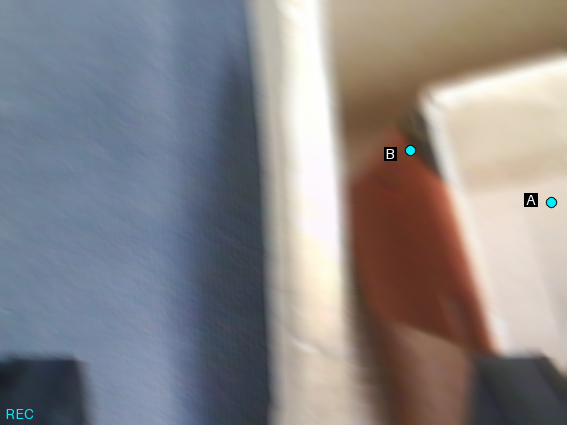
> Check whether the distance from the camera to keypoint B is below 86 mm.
No.
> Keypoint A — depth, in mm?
320 mm.
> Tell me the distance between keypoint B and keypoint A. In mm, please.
175 mm.
